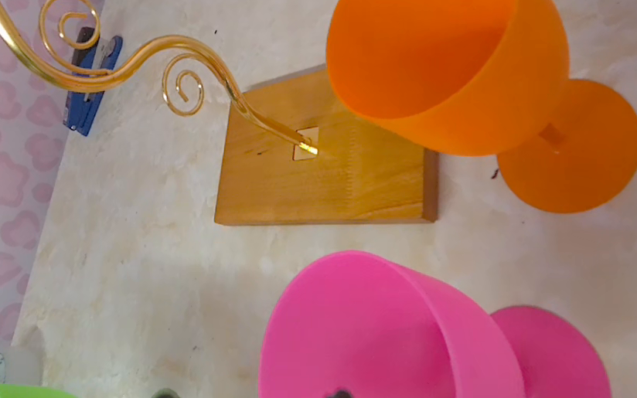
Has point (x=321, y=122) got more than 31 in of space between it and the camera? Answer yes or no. no
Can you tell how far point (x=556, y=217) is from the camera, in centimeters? About 32.1 cm from the camera.
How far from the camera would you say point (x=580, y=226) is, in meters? I'd estimate 0.312 m.
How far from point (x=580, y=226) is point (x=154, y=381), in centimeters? They're about 40.0 cm apart.
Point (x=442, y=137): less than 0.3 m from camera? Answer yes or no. yes
